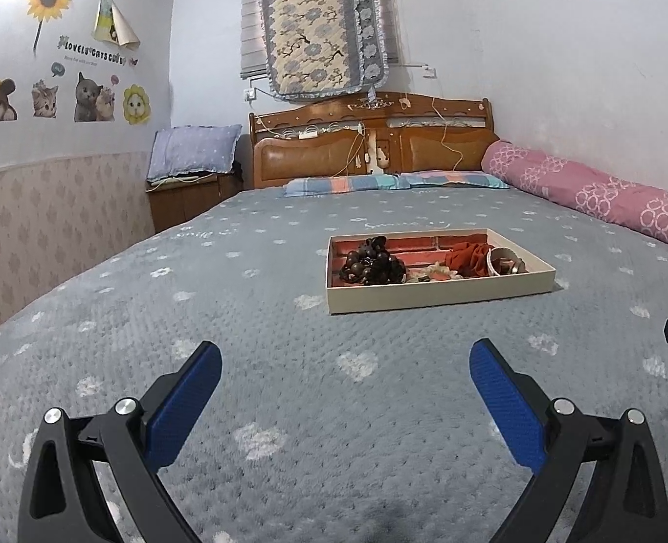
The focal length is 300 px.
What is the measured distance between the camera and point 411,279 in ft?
1.34

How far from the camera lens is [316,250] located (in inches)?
24.69

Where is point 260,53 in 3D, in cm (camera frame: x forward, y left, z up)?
(176.5, 55.9, 160.5)

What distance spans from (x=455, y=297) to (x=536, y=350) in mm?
130

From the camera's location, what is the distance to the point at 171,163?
1.75 m

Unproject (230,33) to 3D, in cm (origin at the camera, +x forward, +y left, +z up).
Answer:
(174.3, 84.6, 187.0)

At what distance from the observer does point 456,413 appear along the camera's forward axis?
0.20 meters

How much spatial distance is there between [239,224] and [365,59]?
1.58 metres

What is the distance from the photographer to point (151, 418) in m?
0.06

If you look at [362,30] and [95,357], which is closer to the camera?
[95,357]

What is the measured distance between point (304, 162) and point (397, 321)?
5.807ft

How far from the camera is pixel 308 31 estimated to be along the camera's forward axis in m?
1.67

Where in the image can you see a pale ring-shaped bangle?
[502, 260]

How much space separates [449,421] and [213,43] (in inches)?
106.58

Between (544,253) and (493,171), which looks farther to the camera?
(493,171)

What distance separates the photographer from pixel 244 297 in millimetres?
425

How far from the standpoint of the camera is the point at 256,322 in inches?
14.13

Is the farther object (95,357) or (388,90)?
(388,90)
